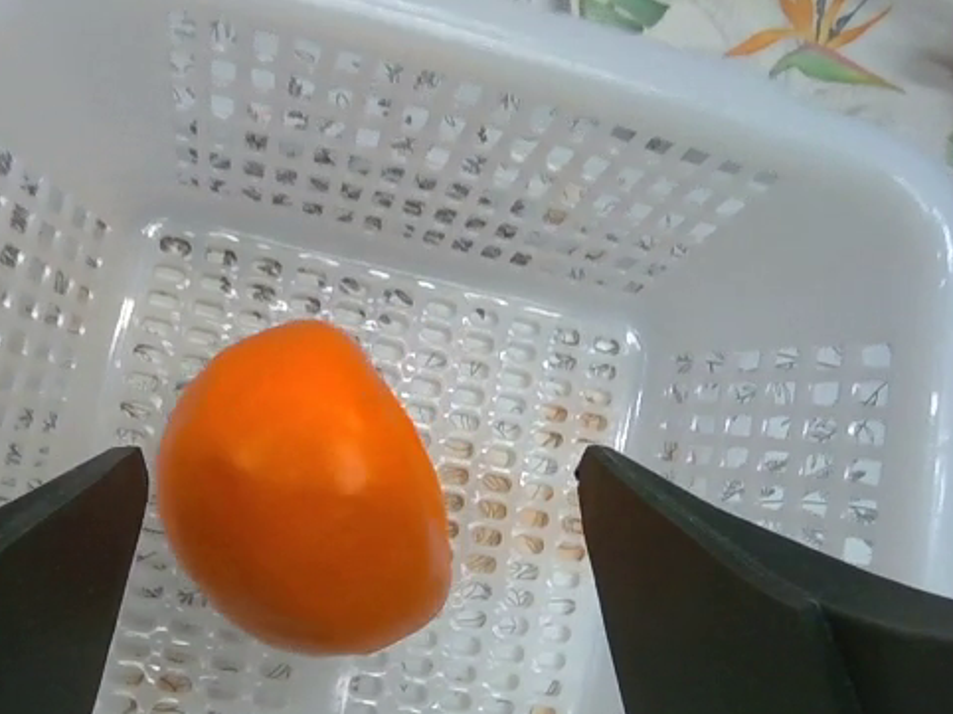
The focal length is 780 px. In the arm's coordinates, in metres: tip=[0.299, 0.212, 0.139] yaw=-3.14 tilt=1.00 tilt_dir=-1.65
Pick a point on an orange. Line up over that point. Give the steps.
Orange: pixel (303, 485)
Spot straight below the gripper: (347, 467)
Gap right in the picture ≈ -0.010 m
Gap up in the picture ≈ -0.004 m
Picture right, in the arm's axes = (cos(yaw), sin(yaw)) = (cos(-3.14), sin(-3.14)) = (-1.000, -0.002)
Picture up, in the arm's axes = (-sin(yaw), cos(yaw)) = (0.002, -1.000)
Move = gap right × picture right + gap up × picture up = -0.010 × (-1.000, -0.002) + (-0.004) × (0.002, -1.000) = (0.010, 0.004) m
New position = tip + move = (0.299, 0.212) + (0.010, 0.004) = (0.309, 0.216) m
Length of the move = √(0.010² + 0.004²) = 0.011 m
Lined up before the move (within 0.02 m)? 0.011 < 0.02, so yes
